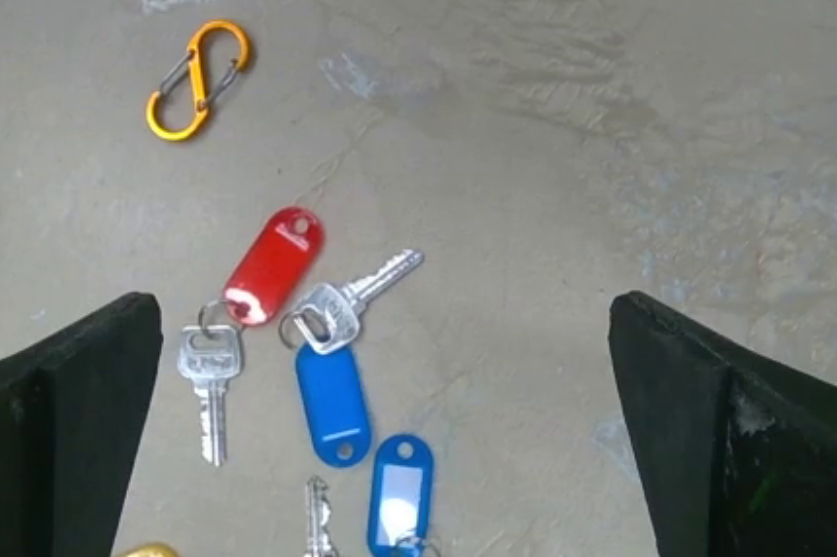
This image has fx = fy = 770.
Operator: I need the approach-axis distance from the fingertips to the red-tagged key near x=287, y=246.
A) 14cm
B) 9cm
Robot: B
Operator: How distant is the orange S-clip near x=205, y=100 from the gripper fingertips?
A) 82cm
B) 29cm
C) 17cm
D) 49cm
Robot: C
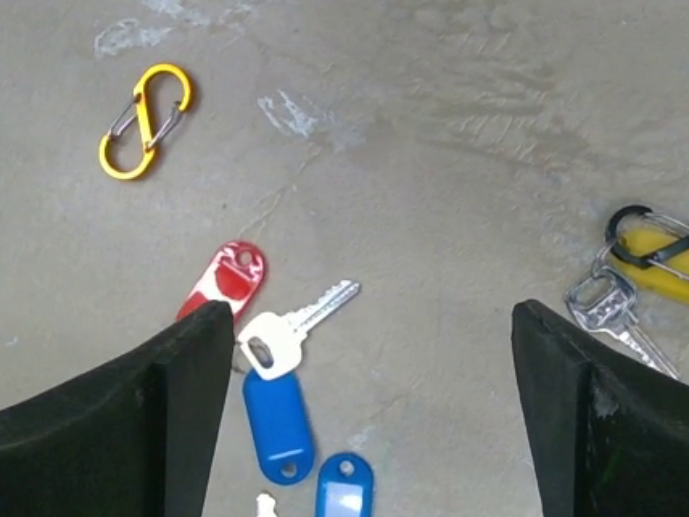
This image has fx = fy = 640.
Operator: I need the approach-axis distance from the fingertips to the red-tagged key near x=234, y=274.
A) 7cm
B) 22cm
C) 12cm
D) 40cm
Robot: A
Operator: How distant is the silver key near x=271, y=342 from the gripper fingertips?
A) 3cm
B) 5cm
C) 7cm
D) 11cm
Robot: D
